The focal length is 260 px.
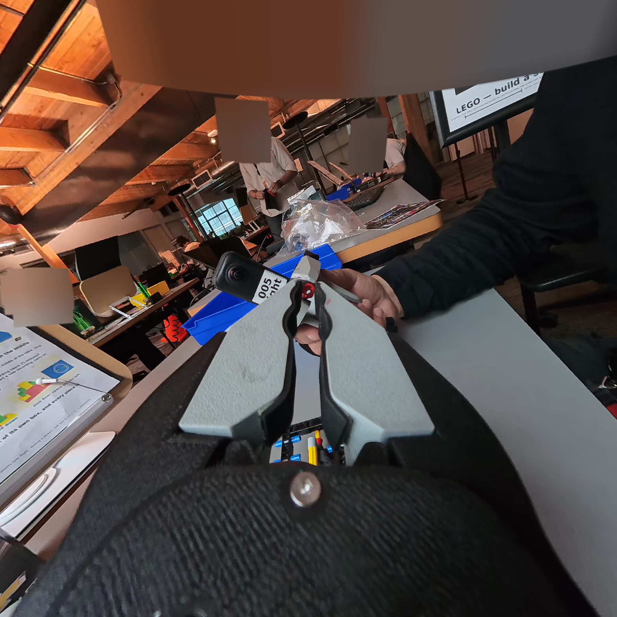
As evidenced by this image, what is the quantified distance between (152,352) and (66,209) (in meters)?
4.882

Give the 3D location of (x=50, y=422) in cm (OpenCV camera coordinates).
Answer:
(-35.5, 15.7, 35.6)

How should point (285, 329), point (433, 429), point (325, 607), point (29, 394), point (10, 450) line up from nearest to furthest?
point (325, 607)
point (433, 429)
point (285, 329)
point (10, 450)
point (29, 394)

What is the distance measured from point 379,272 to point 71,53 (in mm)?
4817

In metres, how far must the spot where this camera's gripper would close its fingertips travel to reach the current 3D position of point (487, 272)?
0.281

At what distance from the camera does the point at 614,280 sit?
0.823 feet

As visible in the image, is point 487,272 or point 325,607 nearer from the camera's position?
point 325,607

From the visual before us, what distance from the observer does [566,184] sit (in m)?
0.265

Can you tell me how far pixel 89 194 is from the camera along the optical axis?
469.1 cm

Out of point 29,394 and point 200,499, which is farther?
point 29,394

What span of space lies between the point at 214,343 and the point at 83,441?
58.7 cm

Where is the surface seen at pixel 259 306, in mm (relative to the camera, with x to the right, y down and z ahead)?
(-21, -1, 109)

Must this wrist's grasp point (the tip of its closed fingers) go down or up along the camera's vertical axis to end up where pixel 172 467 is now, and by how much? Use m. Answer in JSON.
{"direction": "down", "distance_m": 0.050}

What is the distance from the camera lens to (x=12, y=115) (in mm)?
3398

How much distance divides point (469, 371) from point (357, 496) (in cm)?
24.5

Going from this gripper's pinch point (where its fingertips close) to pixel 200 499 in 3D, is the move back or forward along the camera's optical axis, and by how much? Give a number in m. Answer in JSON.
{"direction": "back", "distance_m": 0.104}

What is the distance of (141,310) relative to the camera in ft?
6.345

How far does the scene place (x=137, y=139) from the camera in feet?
13.435

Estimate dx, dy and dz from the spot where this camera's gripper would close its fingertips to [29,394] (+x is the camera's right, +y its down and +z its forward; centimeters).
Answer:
(-39.6, 13.7, 21.6)

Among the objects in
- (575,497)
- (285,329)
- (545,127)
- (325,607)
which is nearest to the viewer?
(325,607)

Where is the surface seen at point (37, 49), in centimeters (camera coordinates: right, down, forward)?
(-238.2, -227.5, 227.2)

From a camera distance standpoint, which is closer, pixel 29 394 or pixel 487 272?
pixel 487 272

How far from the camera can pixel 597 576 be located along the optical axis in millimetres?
119

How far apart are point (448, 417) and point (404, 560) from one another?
0.035 metres

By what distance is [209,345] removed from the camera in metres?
0.089

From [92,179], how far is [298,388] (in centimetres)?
610.1

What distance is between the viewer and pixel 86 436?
48.4 centimetres
